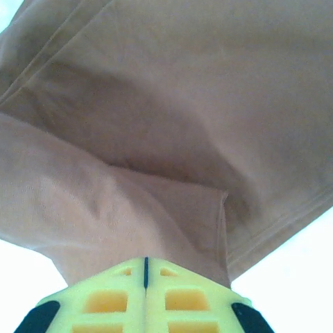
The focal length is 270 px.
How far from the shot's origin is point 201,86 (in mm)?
195

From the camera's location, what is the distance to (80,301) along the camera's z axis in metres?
0.063

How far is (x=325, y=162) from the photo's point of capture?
0.633ft

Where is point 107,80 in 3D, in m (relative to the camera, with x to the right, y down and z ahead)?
(-0.044, -0.065, 0.202)

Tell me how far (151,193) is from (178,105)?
6.5cm

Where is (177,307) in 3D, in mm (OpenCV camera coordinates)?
(3, 36, 70)

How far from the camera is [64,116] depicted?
205mm

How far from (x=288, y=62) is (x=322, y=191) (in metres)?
0.093

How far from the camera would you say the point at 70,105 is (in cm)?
20.5

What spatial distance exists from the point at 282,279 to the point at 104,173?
14.8 cm

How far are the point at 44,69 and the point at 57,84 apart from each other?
0.63 inches

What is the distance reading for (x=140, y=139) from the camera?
0.202 m

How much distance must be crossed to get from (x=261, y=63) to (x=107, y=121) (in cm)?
11.8

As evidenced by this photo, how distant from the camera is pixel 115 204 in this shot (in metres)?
0.182

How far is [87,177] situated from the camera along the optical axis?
0.189m

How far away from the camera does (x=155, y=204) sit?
0.612 ft

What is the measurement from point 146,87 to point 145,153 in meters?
0.049

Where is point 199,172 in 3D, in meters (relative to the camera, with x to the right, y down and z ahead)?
(0.023, 0.004, 0.197)
